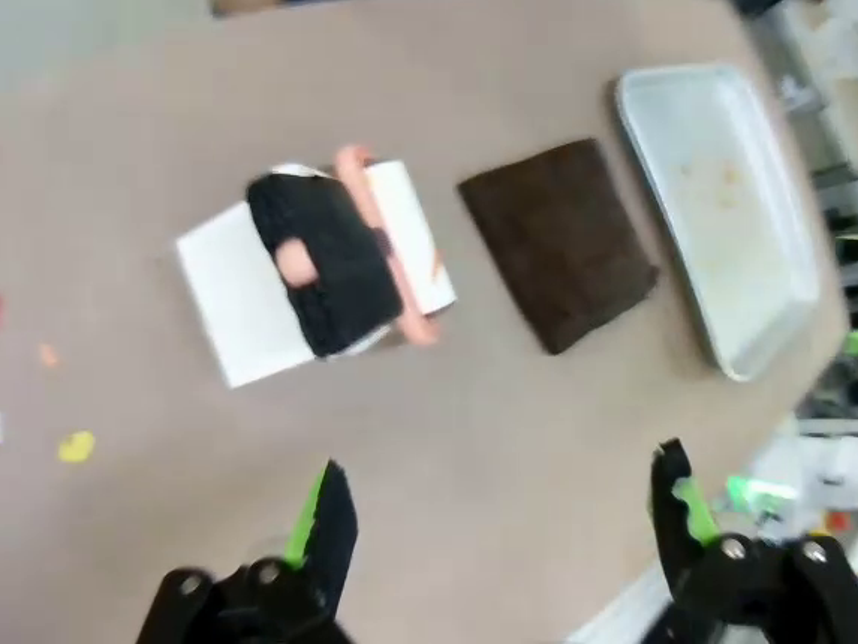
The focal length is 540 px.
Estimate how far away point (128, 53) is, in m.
0.325
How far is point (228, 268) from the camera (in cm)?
31.5
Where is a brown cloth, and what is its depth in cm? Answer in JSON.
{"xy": [550, 217], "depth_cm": 46.9}
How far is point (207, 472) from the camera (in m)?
0.319
